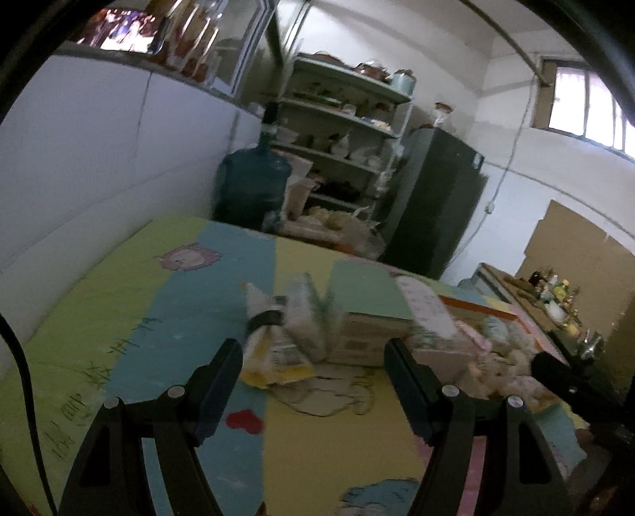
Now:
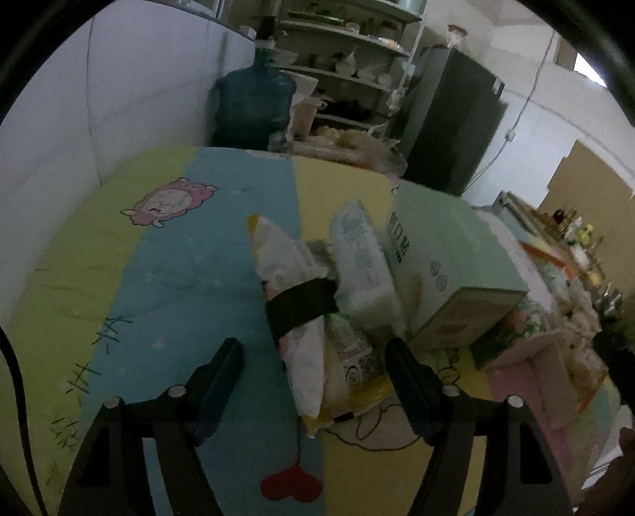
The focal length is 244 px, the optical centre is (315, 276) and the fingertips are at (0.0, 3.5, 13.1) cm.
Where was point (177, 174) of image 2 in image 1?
[194, 239]
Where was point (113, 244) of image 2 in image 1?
[147, 276]
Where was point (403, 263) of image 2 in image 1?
[329, 307]
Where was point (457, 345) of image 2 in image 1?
[372, 364]
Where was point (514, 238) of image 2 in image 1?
[431, 293]
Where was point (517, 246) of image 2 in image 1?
[431, 298]
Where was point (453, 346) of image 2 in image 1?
[369, 364]
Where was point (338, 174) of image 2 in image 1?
[308, 255]
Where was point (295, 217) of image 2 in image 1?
[271, 281]
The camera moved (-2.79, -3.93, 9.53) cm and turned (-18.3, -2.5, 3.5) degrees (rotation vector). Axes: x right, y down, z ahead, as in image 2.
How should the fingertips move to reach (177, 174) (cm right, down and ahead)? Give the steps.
Same point in image 1: (194, 239)
Lens distortion: too large to triangulate
Depth ≈ 21.6 cm
Right of the camera ≈ -14.8 cm
Down from the camera ≈ -11.0 cm
From the fingertips = (right, down, depth) - fingertips = (-14.8, -11.0, 21.6) - (0.0, 3.5, 13.1) = (-14.8, -14.5, 8.5) cm
If I closed now, would that point be between the fingertips? no
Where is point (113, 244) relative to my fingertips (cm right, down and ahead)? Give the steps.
Same point in image 1: (147, 276)
Lens distortion: too large to triangulate
Depth ≈ 14.2 cm
Right of the camera ≈ -15.9 cm
Down from the camera ≈ -2.6 cm
From the fingertips = (right, down, depth) - fingertips = (-15.9, -2.6, 14.2) - (0.0, 3.5, 13.1) = (-15.9, -6.1, 1.1) cm
If I closed now, would that point be between the fingertips? no
